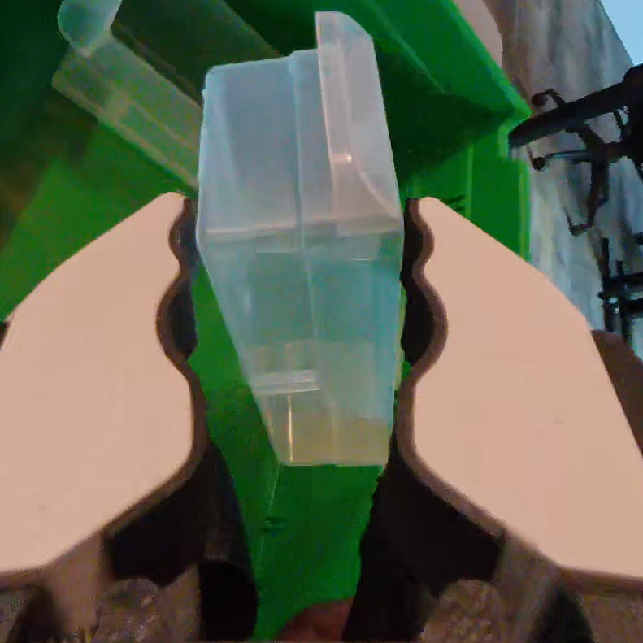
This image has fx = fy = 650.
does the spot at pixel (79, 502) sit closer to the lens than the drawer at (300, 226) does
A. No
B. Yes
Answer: B.
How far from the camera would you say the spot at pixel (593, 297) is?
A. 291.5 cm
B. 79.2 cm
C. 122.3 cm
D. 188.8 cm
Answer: A.
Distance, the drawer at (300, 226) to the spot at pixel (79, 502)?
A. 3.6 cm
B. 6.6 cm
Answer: B.
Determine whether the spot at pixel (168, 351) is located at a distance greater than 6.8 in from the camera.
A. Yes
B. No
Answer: B.
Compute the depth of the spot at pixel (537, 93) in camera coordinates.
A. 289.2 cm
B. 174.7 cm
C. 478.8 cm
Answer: A.
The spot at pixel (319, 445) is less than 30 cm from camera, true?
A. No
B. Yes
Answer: B.
